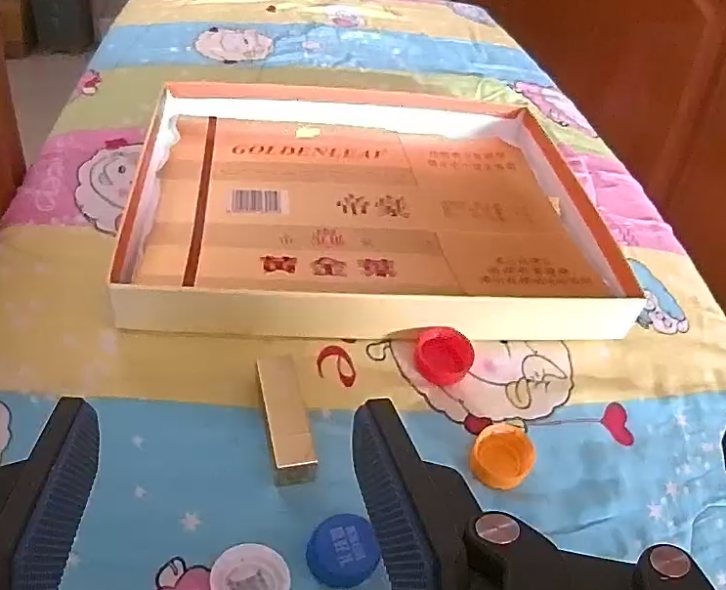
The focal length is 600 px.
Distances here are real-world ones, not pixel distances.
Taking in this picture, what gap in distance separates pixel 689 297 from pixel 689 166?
0.44 metres

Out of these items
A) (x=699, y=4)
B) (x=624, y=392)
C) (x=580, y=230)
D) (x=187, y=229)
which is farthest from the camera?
(x=699, y=4)

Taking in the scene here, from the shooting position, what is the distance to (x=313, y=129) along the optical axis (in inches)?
18.27

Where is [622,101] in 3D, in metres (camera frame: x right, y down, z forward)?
(0.408, -0.279, 0.824)

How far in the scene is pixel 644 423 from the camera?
0.31m

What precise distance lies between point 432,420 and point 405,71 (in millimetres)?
402

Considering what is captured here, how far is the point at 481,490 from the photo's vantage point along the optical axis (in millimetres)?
265

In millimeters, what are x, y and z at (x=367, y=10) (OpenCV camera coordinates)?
(19, -357, 706)

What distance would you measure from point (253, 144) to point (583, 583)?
0.41 metres

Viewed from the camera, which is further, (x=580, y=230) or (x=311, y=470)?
(x=580, y=230)

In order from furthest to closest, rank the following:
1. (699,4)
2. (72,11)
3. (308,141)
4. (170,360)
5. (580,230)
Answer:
(72,11)
(699,4)
(308,141)
(580,230)
(170,360)

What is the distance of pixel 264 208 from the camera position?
0.38 metres

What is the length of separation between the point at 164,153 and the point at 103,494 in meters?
0.26

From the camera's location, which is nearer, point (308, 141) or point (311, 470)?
point (311, 470)

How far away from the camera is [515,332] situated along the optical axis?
0.33 metres

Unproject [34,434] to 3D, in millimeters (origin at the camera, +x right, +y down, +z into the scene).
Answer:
(-147, 67, 241)

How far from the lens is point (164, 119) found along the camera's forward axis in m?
0.42

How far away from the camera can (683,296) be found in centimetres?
39.4

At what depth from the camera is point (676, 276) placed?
409 millimetres

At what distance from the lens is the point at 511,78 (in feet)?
2.00

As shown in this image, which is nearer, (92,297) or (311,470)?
(311,470)

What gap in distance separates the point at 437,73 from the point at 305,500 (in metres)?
0.47

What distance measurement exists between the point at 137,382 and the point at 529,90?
503 mm
